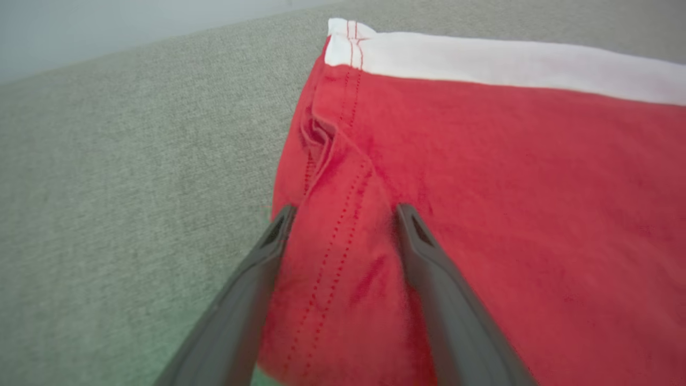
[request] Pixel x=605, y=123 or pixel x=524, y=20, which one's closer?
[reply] pixel x=605, y=123
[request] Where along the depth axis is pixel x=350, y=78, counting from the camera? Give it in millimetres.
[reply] 138mm
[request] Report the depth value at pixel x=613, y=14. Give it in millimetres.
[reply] 201mm
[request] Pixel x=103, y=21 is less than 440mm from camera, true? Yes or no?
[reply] yes
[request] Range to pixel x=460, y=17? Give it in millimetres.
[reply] 187mm
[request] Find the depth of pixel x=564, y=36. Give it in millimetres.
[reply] 178mm
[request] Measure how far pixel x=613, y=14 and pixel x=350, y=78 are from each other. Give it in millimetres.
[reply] 256mm
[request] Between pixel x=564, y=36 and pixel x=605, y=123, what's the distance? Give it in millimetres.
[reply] 96mm
